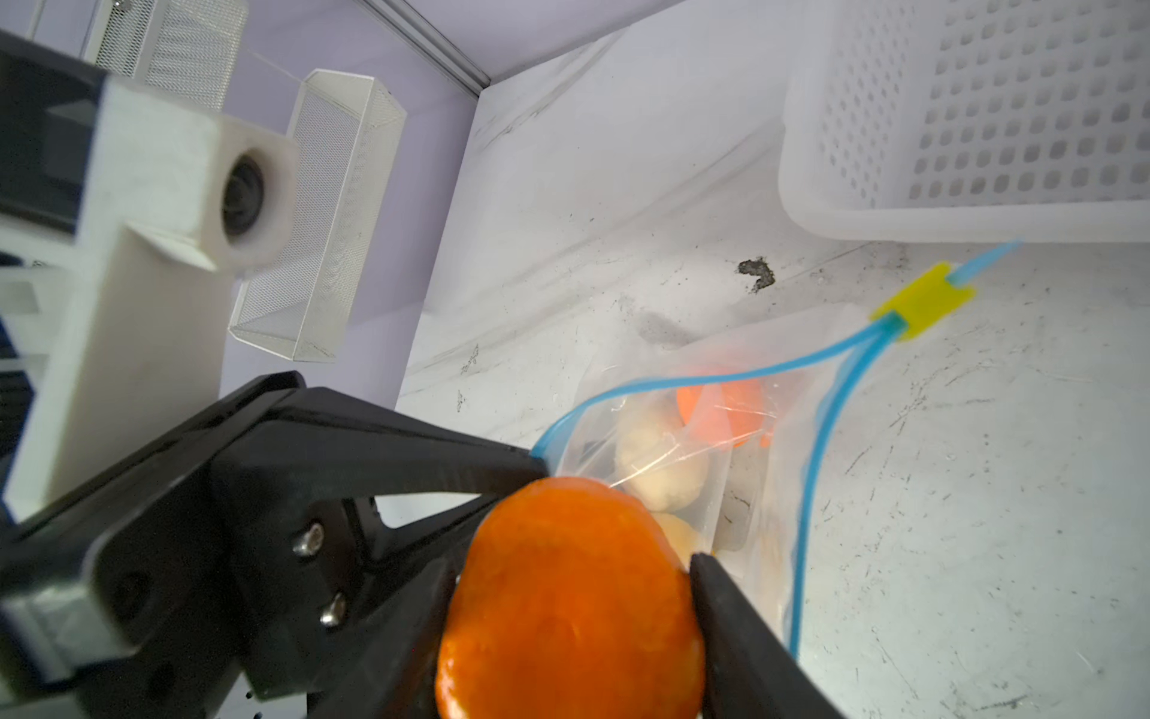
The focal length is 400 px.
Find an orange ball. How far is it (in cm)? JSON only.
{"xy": [572, 635], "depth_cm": 7.1}
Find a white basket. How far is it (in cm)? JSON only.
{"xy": [968, 113], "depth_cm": 24.8}
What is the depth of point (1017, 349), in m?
0.220
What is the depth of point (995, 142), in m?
0.237
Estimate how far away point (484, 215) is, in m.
0.605
